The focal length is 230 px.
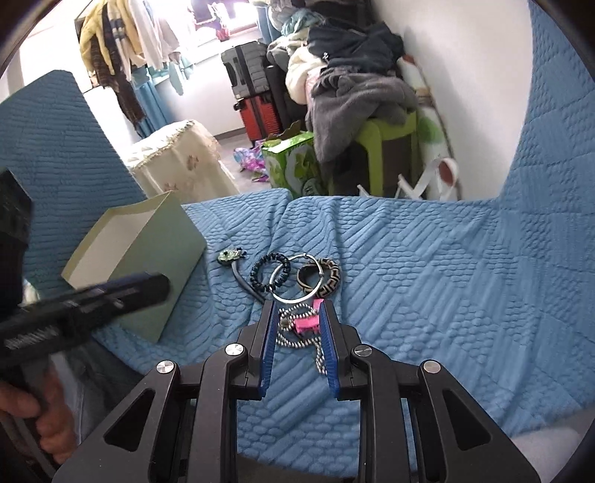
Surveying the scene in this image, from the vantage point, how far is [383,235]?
28.5 cm

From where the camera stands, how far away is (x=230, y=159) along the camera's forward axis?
1.640 meters

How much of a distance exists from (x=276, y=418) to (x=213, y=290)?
0.558ft

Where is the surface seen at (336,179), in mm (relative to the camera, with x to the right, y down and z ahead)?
(149, -248, 801)

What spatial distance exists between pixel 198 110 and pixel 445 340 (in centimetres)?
257.5

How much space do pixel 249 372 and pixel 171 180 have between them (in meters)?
0.685

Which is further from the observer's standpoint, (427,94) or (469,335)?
(427,94)

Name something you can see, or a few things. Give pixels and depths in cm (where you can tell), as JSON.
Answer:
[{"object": "green carton", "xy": [293, 163], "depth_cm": 74.5}, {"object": "silver bead chain", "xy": [289, 330]}, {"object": "pale green box", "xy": [159, 252], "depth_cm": 25.3}, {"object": "covered stool", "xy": [179, 163], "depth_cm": 62.6}, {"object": "patterned bangle", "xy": [333, 282]}, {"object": "dark beaded bracelet", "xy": [269, 273]}]

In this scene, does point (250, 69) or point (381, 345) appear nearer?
point (381, 345)

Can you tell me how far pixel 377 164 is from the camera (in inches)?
22.73

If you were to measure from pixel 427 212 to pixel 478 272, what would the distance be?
0.121 m

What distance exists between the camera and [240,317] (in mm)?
243

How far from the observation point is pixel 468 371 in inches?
5.90

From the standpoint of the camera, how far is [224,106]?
1.891 m

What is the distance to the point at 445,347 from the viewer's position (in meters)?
0.175

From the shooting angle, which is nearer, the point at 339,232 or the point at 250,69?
the point at 339,232

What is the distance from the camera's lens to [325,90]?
56.0 cm

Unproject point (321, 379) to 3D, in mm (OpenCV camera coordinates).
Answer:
(24, 122, 184)
